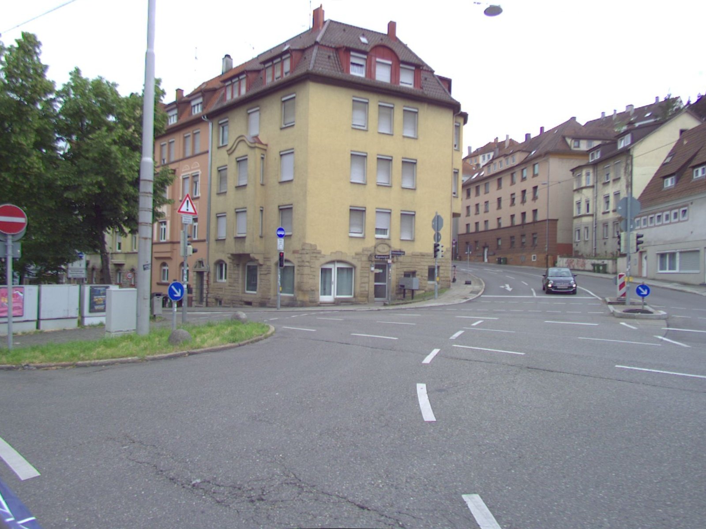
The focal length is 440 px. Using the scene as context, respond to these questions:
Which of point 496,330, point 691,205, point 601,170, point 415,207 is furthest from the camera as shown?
point 601,170

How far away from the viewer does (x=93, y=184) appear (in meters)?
15.8

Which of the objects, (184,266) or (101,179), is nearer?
(101,179)

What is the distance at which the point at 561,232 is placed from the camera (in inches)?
2148

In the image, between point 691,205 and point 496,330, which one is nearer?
point 496,330

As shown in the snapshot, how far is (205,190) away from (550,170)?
138 feet

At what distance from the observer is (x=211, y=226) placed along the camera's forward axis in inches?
1231

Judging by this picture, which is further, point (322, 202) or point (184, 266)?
point (184, 266)

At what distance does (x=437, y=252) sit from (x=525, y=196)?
132 ft

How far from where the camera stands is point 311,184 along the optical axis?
2525 cm

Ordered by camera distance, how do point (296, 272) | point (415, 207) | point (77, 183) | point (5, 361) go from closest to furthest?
point (5, 361) → point (77, 183) → point (296, 272) → point (415, 207)

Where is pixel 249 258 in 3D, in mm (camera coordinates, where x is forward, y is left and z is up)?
(27049, 6372, 398)

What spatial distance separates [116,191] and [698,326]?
19475 millimetres

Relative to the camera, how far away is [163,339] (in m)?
10.5

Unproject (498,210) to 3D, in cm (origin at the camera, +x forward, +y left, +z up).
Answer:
(6617, -2161, 783)

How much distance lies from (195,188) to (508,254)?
4571cm

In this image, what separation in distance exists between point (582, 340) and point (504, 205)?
58108mm

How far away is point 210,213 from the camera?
3132 centimetres

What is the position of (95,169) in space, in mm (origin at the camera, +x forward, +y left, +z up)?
(16891, 10091, 3636)

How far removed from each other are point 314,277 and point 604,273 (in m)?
31.3

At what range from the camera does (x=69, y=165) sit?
1791cm

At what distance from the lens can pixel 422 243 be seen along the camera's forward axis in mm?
28297

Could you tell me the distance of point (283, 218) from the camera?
26471 millimetres
